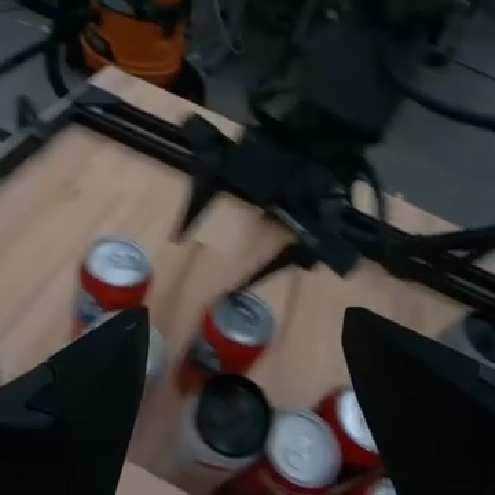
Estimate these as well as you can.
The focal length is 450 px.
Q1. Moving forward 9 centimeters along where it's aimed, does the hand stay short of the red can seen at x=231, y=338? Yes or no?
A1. yes

